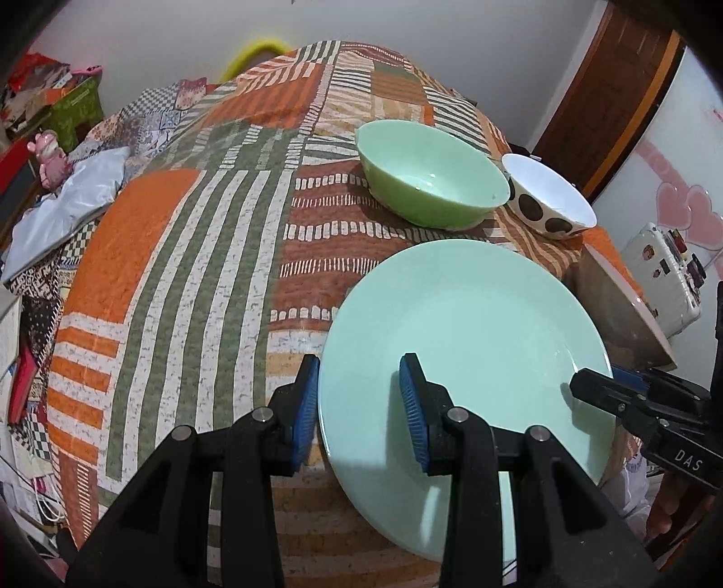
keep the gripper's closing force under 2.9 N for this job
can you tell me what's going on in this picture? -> a black gripper with blue finger pads is holding out over a mint-green plate, with some bowls behind it on a striped patchwork cover and a second gripper at the right by the plate's edge.
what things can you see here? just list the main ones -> plate, bowls, patchwork cover, grippers, door, pink toy
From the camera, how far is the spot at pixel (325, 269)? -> Around 17.5 cm.
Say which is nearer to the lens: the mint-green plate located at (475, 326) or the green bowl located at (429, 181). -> The nearer one is the mint-green plate.
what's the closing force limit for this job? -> 2.9 N
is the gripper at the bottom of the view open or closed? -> open
